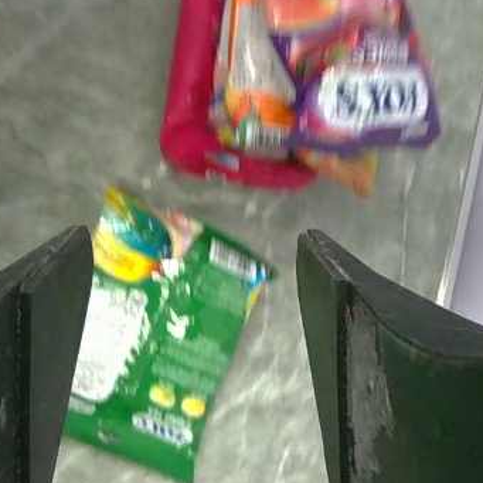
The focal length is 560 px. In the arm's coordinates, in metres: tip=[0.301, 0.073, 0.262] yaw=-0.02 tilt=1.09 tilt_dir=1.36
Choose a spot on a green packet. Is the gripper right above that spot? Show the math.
Green packet: at (156, 361)
Spot straight below the gripper: (84, 252)
Gap right in the image ≈ 0.045 m
Gap up in the image ≈ -0.071 m
Image right, in the arm's axes = (cos(yaw), sin(yaw)) = (cos(-0.02), sin(-0.02)) = (1.000, -0.020)
Image up, in the arm's axes = (-sin(yaw), cos(yaw)) = (0.020, 1.000)
Move = gap right × image right + gap up × image up = 0.045 × (1.000, -0.020) + (-0.071) × (0.020, 1.000) = (0.044, -0.072) m
New position = tip + move = (0.301, 0.073) + (0.044, -0.072) = (0.345, 0.001) m
Distance to move = √(0.044² + (-0.072)²) = 0.084 m
Lined up (within 0.02 m)? 0.084 ≥ 0.02, so no
